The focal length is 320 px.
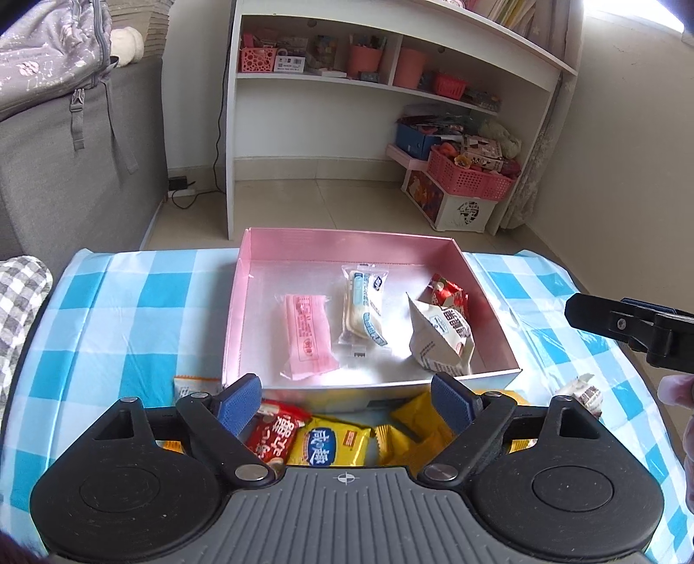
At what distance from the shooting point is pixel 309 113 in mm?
1050

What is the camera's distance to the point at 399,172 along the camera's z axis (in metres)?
1.32

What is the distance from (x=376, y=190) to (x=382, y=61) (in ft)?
1.76

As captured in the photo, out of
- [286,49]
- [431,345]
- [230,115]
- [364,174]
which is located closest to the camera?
[431,345]

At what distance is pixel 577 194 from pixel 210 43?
51.27 inches

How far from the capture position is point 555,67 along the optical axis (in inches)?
26.42

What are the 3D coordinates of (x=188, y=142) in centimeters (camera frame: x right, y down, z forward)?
(-55.9, -55.5, 93.8)

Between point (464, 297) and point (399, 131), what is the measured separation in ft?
3.50

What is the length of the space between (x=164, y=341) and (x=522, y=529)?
0.31 m

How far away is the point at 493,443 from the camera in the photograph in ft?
0.23

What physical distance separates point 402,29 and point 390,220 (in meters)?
0.67

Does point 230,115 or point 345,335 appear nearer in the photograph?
point 345,335

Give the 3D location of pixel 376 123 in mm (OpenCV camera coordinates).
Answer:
(115, -703, 1148)

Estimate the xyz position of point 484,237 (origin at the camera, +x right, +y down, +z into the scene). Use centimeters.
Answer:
(53.1, -24.8, 116.3)

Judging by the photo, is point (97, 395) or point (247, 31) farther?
point (247, 31)

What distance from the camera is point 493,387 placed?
0.27m

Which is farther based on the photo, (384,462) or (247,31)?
(247,31)

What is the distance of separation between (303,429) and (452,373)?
4.94 inches

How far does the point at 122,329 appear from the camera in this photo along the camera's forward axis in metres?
0.26

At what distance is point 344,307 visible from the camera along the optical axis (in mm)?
314

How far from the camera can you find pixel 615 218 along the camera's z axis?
28.63 inches

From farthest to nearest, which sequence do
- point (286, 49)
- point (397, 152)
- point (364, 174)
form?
point (364, 174)
point (397, 152)
point (286, 49)

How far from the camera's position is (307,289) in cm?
34.9
